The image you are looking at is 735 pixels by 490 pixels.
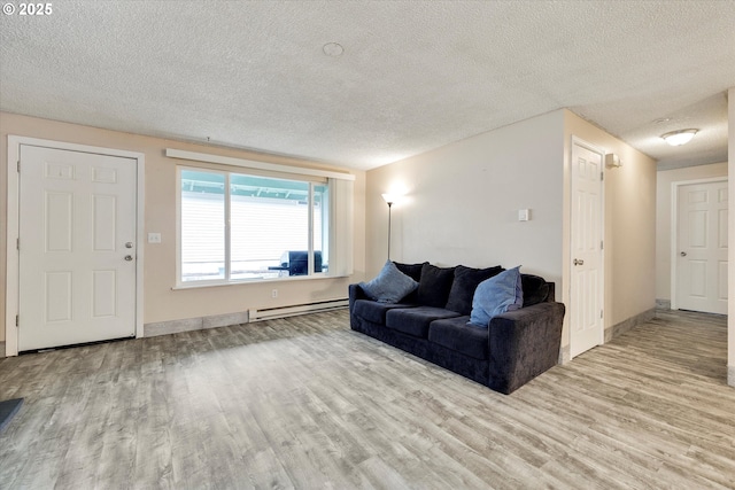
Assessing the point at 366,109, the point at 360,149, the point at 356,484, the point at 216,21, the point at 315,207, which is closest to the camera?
the point at 356,484

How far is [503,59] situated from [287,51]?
1465mm

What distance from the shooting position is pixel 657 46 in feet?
6.56

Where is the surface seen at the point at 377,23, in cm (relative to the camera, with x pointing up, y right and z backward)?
(128, 6, -183)

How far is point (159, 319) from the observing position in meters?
3.84

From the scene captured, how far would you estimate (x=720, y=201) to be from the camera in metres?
4.75

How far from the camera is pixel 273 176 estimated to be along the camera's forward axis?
4668mm

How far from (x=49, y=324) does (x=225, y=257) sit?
72.5 inches

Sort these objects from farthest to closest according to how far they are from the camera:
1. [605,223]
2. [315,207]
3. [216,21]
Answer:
1. [315,207]
2. [605,223]
3. [216,21]

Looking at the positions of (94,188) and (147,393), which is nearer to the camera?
(147,393)

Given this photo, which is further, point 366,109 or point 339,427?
point 366,109

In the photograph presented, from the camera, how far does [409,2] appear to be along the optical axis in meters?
1.66

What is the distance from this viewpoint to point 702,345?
3.45m

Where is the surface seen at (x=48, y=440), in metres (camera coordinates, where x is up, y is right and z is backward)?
(-1.11, -1.82, -1.80)

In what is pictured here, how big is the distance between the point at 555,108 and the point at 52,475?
4299mm

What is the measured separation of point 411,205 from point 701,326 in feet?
13.7

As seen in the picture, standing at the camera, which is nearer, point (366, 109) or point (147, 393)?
point (147, 393)

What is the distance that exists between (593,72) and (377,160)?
2934 millimetres

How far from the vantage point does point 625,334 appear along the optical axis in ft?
12.8

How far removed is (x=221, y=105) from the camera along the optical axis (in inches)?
115

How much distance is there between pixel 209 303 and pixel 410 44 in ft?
12.5

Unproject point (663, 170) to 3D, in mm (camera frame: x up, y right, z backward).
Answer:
(1241, 4916, -5246)

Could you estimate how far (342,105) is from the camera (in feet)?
9.54
